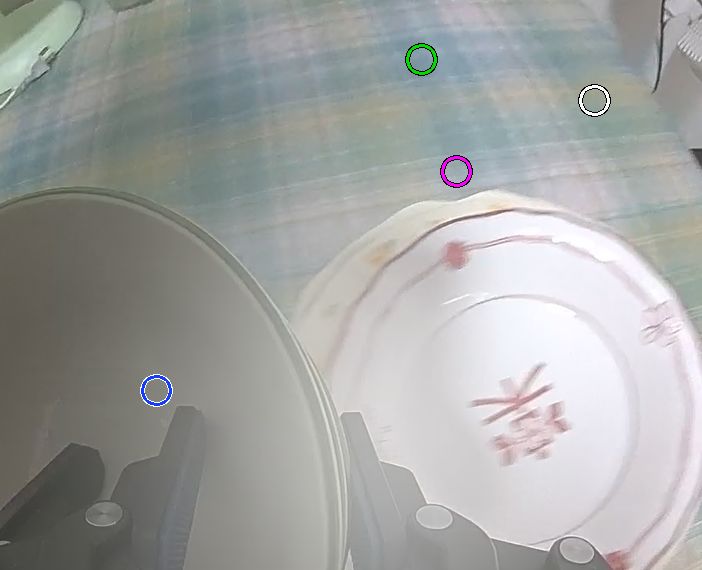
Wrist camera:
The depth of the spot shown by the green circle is 338mm.
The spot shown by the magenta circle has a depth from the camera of 293mm.
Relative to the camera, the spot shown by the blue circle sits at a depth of 114mm.
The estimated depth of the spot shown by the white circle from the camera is 315mm.
